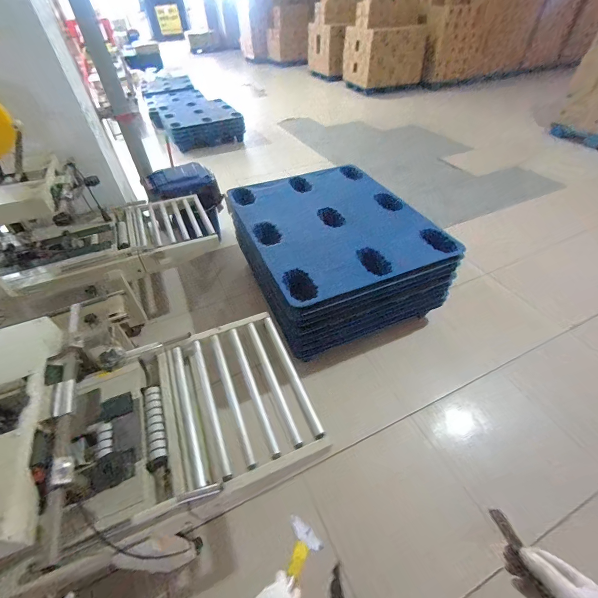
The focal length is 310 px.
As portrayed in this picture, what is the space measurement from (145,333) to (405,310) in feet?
4.996

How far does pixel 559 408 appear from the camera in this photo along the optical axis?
1.490 m

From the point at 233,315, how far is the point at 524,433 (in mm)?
1651

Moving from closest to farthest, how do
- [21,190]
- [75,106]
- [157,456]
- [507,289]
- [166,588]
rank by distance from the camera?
[157,456] < [166,588] < [21,190] < [75,106] < [507,289]

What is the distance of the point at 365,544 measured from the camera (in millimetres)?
1163

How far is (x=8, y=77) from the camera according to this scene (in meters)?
1.456

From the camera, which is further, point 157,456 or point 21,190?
point 21,190

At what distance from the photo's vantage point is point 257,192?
6.349 feet

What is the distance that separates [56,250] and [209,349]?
42.20 inches

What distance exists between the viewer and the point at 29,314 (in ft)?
4.675

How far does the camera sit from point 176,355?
1.128 meters

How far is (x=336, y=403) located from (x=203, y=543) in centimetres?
83.4

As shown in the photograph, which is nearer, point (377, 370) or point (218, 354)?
point (218, 354)

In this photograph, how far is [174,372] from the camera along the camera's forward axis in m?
1.085

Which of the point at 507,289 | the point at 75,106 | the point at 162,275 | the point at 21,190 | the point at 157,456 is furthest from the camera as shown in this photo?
the point at 162,275

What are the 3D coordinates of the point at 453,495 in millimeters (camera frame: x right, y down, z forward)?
(637, 809, 1260)

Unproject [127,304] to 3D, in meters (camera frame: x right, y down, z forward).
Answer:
(-0.954, 0.031, 1.704)

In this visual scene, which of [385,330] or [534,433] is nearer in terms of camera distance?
[534,433]

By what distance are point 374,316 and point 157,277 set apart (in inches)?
61.97

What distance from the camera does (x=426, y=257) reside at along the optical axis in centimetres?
158.7

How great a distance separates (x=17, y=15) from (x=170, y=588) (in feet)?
7.533

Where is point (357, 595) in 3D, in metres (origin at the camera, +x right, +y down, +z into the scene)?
(0.206, 1.049, 1.081)

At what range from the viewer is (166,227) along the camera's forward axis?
181.4cm
